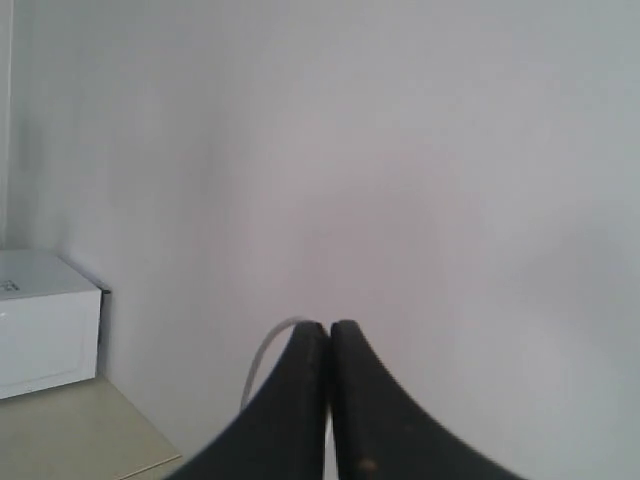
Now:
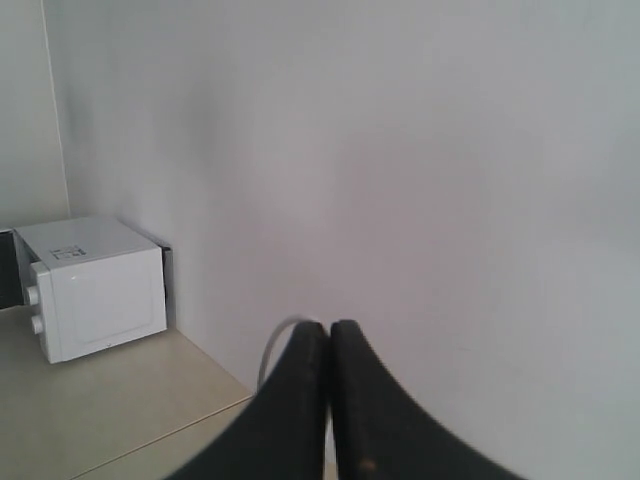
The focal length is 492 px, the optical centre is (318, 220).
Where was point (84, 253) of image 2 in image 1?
[17, 289]
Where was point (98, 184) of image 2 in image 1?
[41, 217]
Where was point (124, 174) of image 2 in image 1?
[71, 210]
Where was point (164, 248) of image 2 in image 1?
[104, 291]
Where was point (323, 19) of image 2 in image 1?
[294, 93]
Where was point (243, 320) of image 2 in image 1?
[179, 374]
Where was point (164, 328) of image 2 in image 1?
[92, 376]
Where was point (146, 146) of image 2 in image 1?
[100, 185]
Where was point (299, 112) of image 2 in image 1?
[262, 174]
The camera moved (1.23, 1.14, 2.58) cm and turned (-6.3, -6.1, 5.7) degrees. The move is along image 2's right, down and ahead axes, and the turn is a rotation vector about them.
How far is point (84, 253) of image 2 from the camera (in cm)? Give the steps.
In image 1: (17, 289)
Lens distortion: small
Corrected for the turn = (17, 289) rotated by (6.3, 6.1, -5.7) degrees = (93, 257)
Disparity in x = 93 - 84 = 9 px, too small to triangulate
Depth by eye ≈ 129.3 cm
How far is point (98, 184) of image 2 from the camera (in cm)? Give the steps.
In image 1: (41, 217)
Lens distortion: small
Corrected for the turn = (41, 217) rotated by (6.3, 6.1, -5.7) degrees = (104, 188)
Disparity in x = 104 - 98 = 6 px, too small to triangulate
Depth by eye ≈ 170.3 cm
